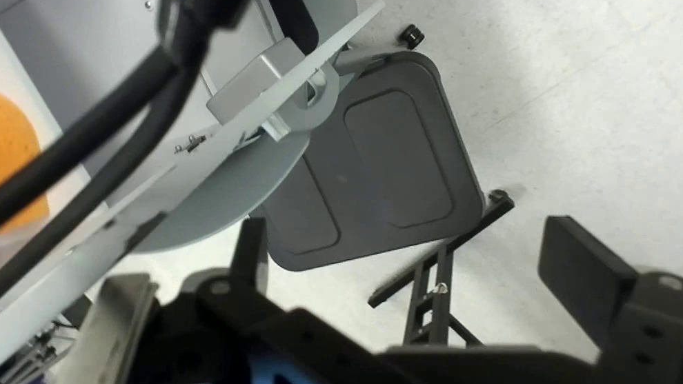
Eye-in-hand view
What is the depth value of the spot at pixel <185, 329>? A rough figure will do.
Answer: 4 in
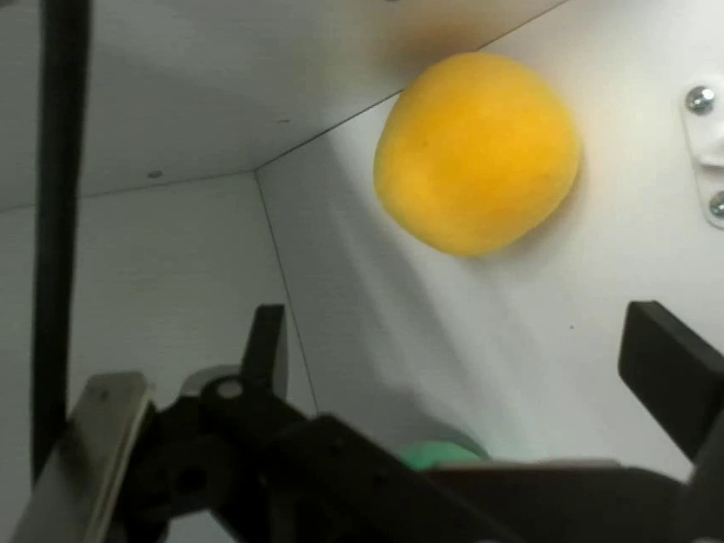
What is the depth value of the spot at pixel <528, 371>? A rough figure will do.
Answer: 10 in
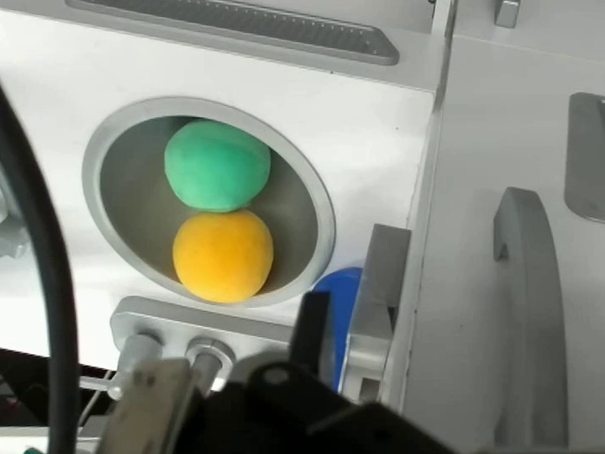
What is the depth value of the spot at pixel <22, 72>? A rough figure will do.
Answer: 15 in
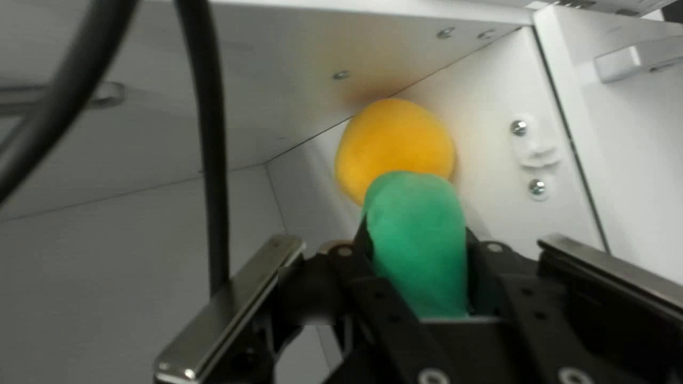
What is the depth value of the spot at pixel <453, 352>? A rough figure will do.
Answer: 3 in
